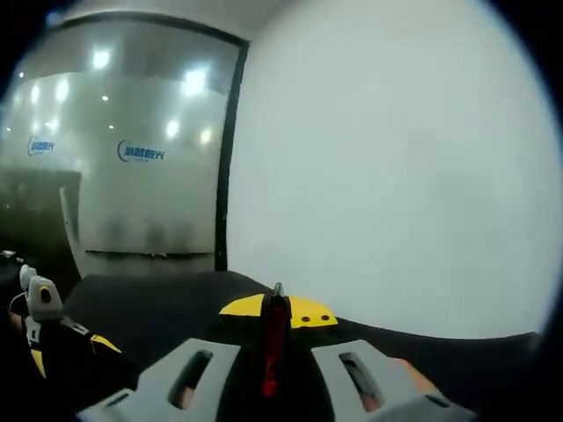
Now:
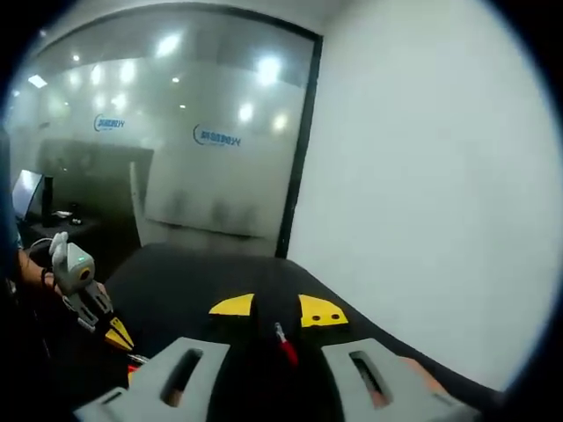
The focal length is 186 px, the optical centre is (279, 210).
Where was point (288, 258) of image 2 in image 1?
[229, 269]
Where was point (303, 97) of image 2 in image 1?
[226, 104]
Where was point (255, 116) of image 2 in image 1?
[180, 127]
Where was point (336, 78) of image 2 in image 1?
[260, 82]
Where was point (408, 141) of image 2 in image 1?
[334, 130]
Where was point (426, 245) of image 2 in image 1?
[369, 226]
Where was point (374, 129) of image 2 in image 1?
[298, 124]
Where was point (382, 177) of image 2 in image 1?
[310, 169]
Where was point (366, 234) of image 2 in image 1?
[303, 229]
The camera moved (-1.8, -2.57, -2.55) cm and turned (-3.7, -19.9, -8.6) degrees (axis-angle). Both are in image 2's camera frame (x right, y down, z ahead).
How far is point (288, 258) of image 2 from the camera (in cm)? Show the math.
Same point in image 1: (229, 269)
Lens distortion: small
Corrected for the turn = (229, 269) rotated by (3.7, 19.9, 8.6) degrees = (288, 251)
Parallax in y = 251 - 258 = -7 px, too small to triangulate
Estimated depth ~ 93.5 cm
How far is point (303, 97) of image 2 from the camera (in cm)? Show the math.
Same point in image 1: (226, 104)
Lens distortion: too large to triangulate
Estimated depth ~ 95.7 cm
